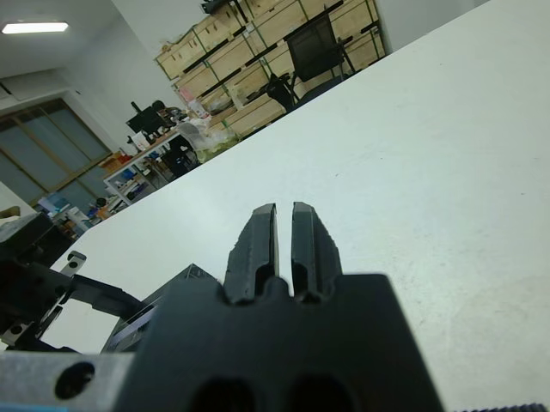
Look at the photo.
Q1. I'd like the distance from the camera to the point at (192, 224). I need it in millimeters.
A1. 403 millimeters

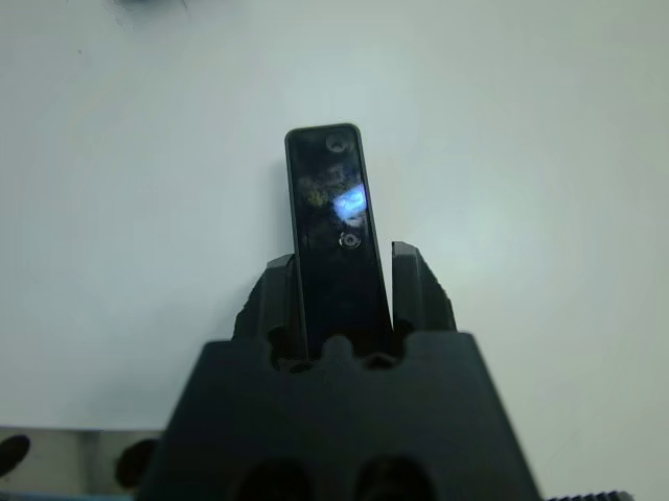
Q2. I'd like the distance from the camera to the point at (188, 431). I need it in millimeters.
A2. 48 millimeters

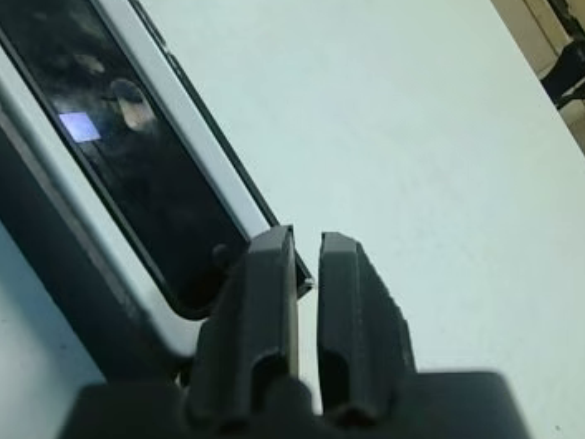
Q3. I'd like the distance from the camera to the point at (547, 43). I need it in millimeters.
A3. 2335 millimeters

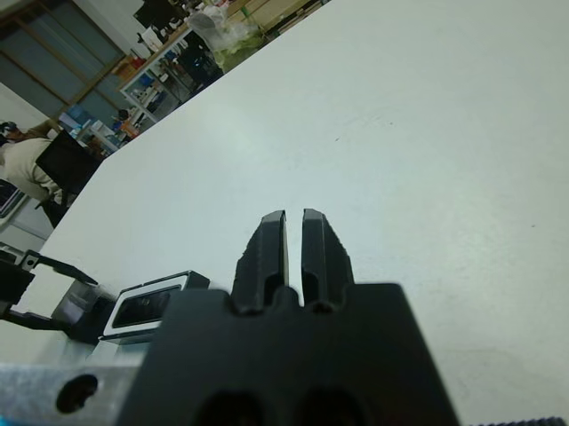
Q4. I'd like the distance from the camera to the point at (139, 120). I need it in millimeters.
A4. 4306 millimeters

